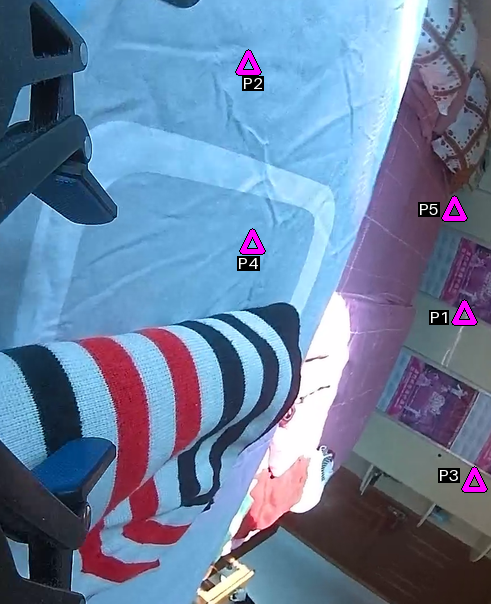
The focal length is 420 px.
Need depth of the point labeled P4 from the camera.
0.30 m
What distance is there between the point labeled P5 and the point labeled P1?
0.59 m
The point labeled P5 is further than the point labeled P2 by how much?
1.97 m
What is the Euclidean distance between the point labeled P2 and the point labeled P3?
2.57 m
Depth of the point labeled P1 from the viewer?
2.18 m
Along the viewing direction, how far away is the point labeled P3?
2.07 m
